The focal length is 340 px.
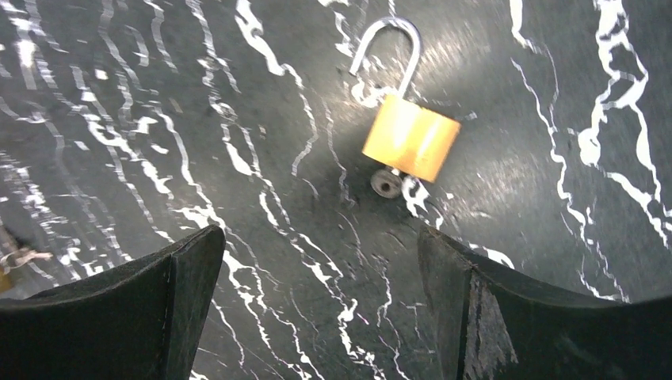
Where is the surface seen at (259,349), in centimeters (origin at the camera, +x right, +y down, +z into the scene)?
(-6.4, 13.0, 28.4)

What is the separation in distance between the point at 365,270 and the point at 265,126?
12.5 cm

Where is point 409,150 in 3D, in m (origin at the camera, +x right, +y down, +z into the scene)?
(0.044, -0.026, 0.207)

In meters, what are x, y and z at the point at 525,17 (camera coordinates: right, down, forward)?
(0.108, -0.101, 0.194)

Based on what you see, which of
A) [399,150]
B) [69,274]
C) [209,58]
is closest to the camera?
[399,150]

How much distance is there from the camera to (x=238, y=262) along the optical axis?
26.8 cm

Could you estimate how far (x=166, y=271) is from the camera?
98 mm

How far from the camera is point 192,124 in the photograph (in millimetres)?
247

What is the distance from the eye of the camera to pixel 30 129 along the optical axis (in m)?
0.27

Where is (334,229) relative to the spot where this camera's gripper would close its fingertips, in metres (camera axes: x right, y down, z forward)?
(0.006, 0.008, 0.097)

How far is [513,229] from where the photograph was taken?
22.4 cm

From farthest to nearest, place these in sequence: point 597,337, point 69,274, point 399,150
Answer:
1. point 69,274
2. point 399,150
3. point 597,337

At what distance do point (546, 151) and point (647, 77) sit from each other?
0.206ft

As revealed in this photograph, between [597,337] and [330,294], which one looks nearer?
[597,337]

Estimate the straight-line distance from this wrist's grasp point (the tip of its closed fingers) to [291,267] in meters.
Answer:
0.12

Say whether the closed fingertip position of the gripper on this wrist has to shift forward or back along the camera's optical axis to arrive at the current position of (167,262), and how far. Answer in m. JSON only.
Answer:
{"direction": "back", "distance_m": 0.049}

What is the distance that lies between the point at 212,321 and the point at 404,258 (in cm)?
16.9

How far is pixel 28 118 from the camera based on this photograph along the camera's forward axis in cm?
27.2

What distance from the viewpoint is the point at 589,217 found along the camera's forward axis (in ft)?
0.70

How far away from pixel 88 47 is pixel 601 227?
372 mm

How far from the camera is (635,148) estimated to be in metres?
0.20

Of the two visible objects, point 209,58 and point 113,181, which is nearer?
point 209,58

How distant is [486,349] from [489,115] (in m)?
0.16

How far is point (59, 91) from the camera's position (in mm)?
261

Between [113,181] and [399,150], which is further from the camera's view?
[113,181]

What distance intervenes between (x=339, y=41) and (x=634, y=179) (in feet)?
0.65

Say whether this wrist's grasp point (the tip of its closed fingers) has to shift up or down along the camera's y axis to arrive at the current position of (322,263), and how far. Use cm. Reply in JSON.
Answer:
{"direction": "down", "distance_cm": 3.4}
